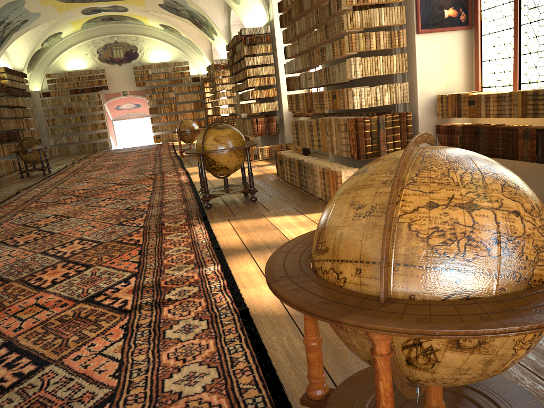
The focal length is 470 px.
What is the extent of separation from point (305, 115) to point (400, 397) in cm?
1146

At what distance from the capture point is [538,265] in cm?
144

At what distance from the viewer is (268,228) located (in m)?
6.33

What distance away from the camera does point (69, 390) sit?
9.56 feet

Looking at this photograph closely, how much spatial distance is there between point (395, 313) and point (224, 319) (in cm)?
247

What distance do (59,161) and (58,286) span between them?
838 inches

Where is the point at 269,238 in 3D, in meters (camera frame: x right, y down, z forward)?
(-0.03, 0.31, 5.82)

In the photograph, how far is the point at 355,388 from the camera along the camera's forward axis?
2.26 meters

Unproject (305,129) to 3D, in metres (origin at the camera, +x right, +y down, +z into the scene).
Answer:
(0.65, -1.62, 9.15)

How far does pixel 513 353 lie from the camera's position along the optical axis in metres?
1.50

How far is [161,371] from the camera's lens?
9.91ft

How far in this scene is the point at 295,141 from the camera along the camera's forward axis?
1001cm

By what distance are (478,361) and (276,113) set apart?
13.7m

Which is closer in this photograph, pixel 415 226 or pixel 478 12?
pixel 415 226

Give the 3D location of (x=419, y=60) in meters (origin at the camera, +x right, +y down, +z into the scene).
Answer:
(2.09, -2.16, 6.64)

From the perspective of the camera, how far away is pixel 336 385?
2.71 metres

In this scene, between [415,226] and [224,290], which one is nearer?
[415,226]

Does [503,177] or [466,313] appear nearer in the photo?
[466,313]

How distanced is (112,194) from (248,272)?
694 centimetres

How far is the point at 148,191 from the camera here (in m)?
10.5

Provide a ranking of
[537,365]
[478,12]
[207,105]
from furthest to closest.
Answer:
[207,105], [478,12], [537,365]

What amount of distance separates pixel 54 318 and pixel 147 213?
411 cm

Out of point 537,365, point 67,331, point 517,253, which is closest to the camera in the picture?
point 517,253
